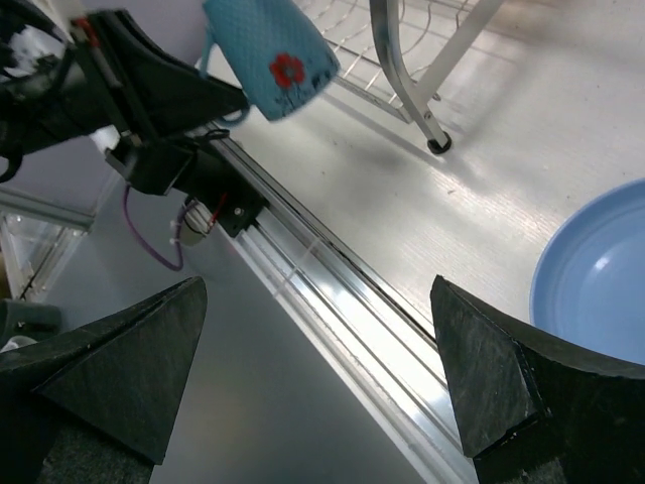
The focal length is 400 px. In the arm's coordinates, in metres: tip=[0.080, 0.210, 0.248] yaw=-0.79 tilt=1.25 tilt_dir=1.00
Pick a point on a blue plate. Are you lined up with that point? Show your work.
Blue plate: at (588, 291)
Spot straight below the gripper: (480, 332)
Gap right in the picture ≈ 0.085 m
Gap up in the picture ≈ 0.027 m
Picture right, in the arm's axes = (cos(yaw), sin(yaw)) = (cos(-0.79), sin(-0.79)) = (0.704, -0.710)
Picture up, in the arm's axes = (-sin(yaw), cos(yaw)) = (0.710, 0.704)
Move = gap right * picture right + gap up * picture up = 0.085 * (0.704, -0.710) + 0.027 * (0.710, 0.704) = (0.079, -0.041) m
Goal = tip + move = (0.080, 0.210) + (0.079, -0.041) = (0.159, 0.169) m
Length of the move = sqrt(0.079^2 + (-0.041)^2) = 0.089 m
Lined up (within 0.02 m)? 0.089 >= 0.02, so no
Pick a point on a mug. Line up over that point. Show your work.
Mug: at (283, 63)
Spot straight below the gripper: (480, 332)
Gap right in the picture ≈ -0.081 m
Gap up in the picture ≈ 0.193 m
Picture right, in the arm's axes = (cos(yaw), sin(yaw)) = (cos(-0.79), sin(-0.79)) = (0.704, -0.710)
Picture up, in the arm's axes = (-sin(yaw), cos(yaw)) = (0.710, 0.704)
Move = gap right * picture right + gap up * picture up = -0.081 * (0.704, -0.710) + 0.193 * (0.710, 0.704) = (0.080, 0.193) m
Goal = tip + move = (0.080, 0.210) + (0.080, 0.193) = (0.160, 0.403) m
Length of the move = sqrt(0.080^2 + 0.193^2) = 0.209 m
Lined up already (within 0.02 m)? 0.209 >= 0.02, so no
